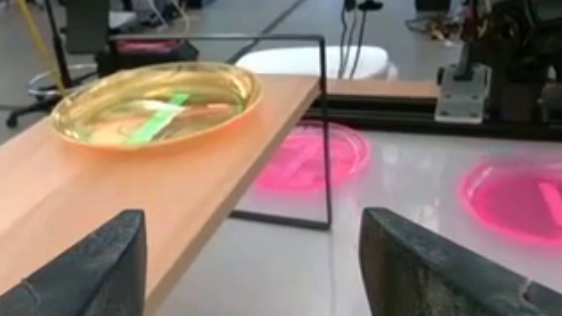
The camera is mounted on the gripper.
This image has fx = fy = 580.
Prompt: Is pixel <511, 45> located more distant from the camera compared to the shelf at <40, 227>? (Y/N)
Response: Y

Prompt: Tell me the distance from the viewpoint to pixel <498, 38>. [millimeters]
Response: about 651mm

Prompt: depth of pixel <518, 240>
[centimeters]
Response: about 51.3cm

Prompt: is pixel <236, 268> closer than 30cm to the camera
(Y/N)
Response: N

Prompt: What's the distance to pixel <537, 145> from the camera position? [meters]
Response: about 0.654m

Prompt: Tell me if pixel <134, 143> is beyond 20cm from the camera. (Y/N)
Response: Y

